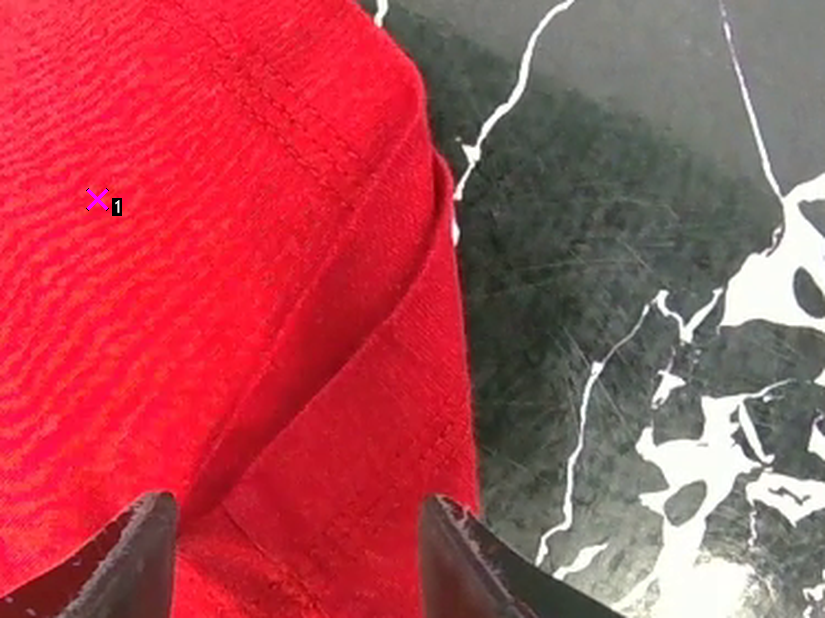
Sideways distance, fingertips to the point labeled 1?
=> Left 0.035 meters.
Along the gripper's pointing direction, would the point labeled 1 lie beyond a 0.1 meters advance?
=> No.
